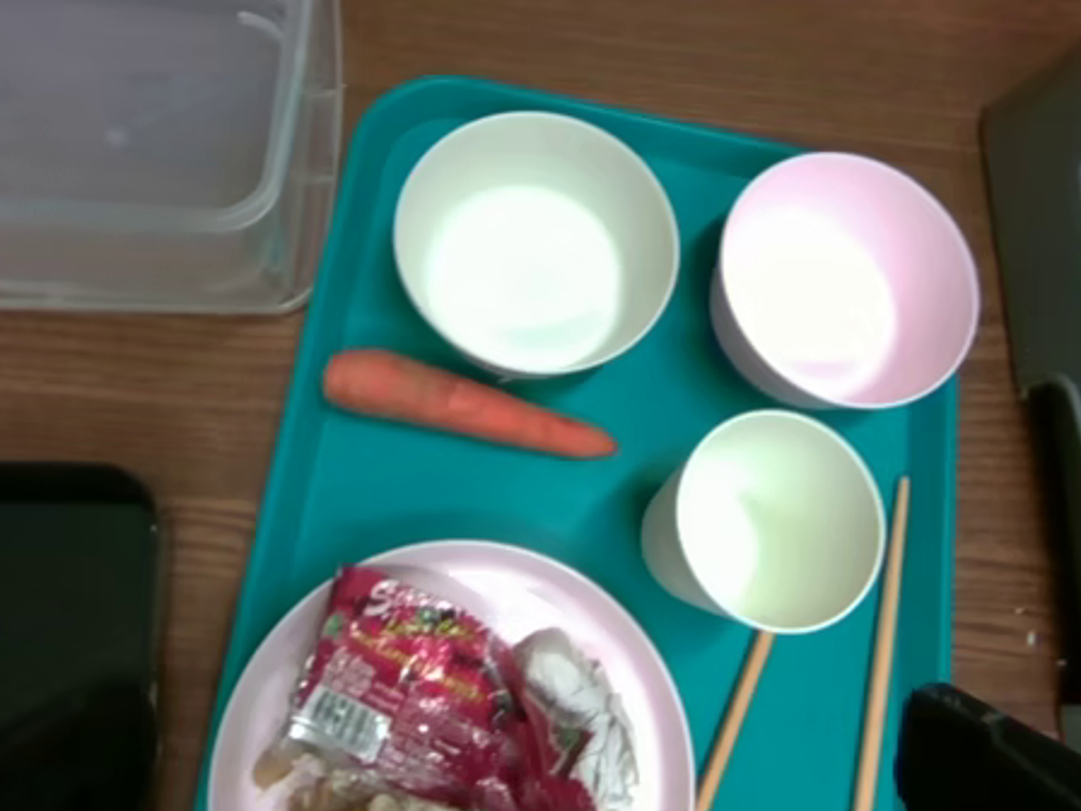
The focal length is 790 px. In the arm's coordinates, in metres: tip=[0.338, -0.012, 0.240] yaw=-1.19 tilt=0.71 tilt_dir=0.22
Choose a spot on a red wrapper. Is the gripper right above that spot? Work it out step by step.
Red wrapper: at (416, 706)
Going straight down, the gripper lands at: (447, 655)
Offset right in the image ~ -0.012 m
Offset up in the image ~ -0.018 m
Image right, in the arm's axes = (cos(yaw), sin(yaw)) = (cos(-1.19), sin(-1.19)) = (0.372, -0.928)
Image up, in the arm's axes = (-sin(yaw), cos(yaw)) = (0.928, 0.372)
Move = offset right * image right + offset up * image up = -0.012 * (0.372, -0.928) + (-0.018) * (0.928, 0.372) = (-0.021, 0.004) m
Target = tip + move = (0.338, -0.012) + (-0.021, 0.004) = (0.317, -0.008) m
Distance to move = sqrt((-0.021)**2 + 0.004**2) = 0.021 m
Lined up (within 0.02 m)? 0.021 >= 0.02, so no
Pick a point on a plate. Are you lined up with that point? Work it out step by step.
Plate: at (517, 590)
Going straight down, the gripper lands at: (447, 655)
Offset right in the image ~ 0.028 m
Offset up in the image ~ 0.027 m
Image right, in the arm's axes = (cos(yaw), sin(yaw)) = (cos(-1.19), sin(-1.19)) = (0.372, -0.928)
Image up, in the arm's axes = (-sin(yaw), cos(yaw)) = (0.928, 0.372)
Move = offset right * image right + offset up * image up = 0.028 * (0.372, -0.928) + 0.027 * (0.928, 0.372) = (0.035, -0.016) m
Target = tip + move = (0.338, -0.012) + (0.035, -0.016) = (0.373, -0.028) m
Distance to move = sqrt(0.035**2 + (-0.016)**2) = 0.038 m
Lined up (within 0.02 m)? 0.038 >= 0.02, so no
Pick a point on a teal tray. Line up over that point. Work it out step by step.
Teal tray: at (377, 483)
Going straight down, the gripper lands at: (447, 655)
Offset right in the image ~ -0.032 m
Offset up in the image ~ 0.072 m
Image right, in the arm's axes = (cos(yaw), sin(yaw)) = (cos(-1.19), sin(-1.19)) = (0.372, -0.928)
Image up, in the arm's axes = (-sin(yaw), cos(yaw)) = (0.928, 0.372)
Move = offset right * image right + offset up * image up = -0.032 * (0.372, -0.928) + 0.072 * (0.928, 0.372) = (0.055, 0.056) m
Target = tip + move = (0.338, -0.012) + (0.055, 0.056) = (0.393, 0.044) m
Distance to move = sqrt(0.055**2 + 0.056**2) = 0.078 m
Lined up before the move (within 0.02 m)? 0.078 >= 0.02, so no
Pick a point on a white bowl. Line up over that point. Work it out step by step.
White bowl: at (534, 237)
Going straight down, the gripper lands at: (447, 655)
Offset right in the image ~ 0.035 m
Offset up in the image ~ 0.189 m
Image right, in the arm's axes = (cos(yaw), sin(yaw)) = (cos(-1.19), sin(-1.19)) = (0.372, -0.928)
Image up, in the arm's axes = (-sin(yaw), cos(yaw)) = (0.928, 0.372)
Move = offset right * image right + offset up * image up = 0.035 * (0.372, -0.928) + 0.189 * (0.928, 0.372) = (0.188, 0.038) m
Target = tip + move = (0.338, -0.012) + (0.188, 0.038) = (0.526, 0.026) m
Distance to move = sqrt(0.188**2 + 0.038**2) = 0.192 m
Lined up before the move (within 0.02 m)? 0.192 >= 0.02, so no
